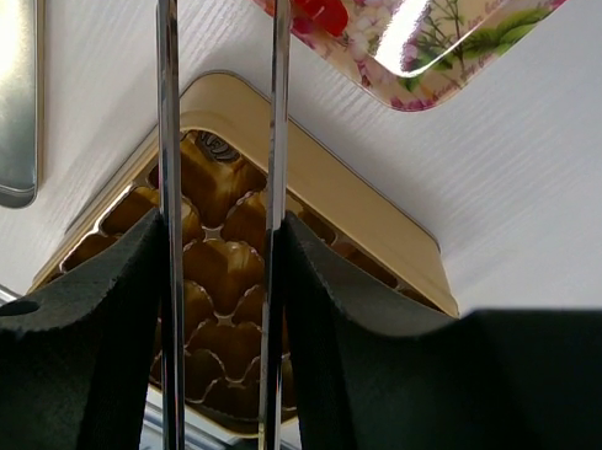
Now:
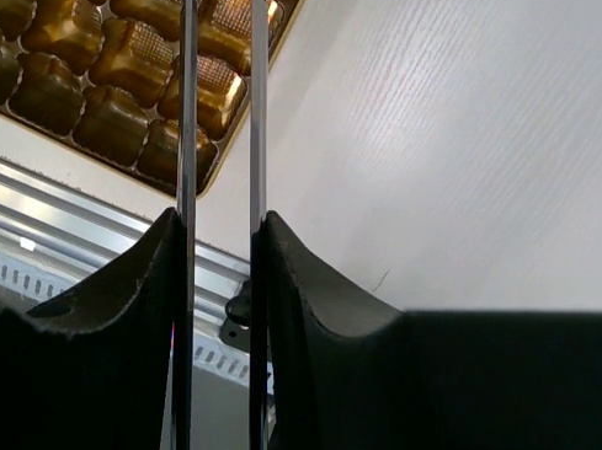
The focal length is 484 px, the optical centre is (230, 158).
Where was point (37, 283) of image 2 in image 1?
hidden
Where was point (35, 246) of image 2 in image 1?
hidden
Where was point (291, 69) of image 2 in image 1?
hidden
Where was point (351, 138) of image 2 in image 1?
hidden
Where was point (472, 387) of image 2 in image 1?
on the gripper
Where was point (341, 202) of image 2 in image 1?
hidden
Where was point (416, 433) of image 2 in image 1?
on the gripper
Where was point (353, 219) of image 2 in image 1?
hidden
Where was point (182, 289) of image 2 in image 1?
on the gripper
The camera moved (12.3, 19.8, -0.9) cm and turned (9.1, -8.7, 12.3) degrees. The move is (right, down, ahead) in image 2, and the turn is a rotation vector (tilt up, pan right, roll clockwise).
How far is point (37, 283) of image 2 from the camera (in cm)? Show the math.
In image 1: hidden, so can't triangulate
Estimated depth ≈ 42.4 cm
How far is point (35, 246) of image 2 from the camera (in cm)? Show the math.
In image 1: hidden, so can't triangulate
Estimated depth ≈ 40.5 cm
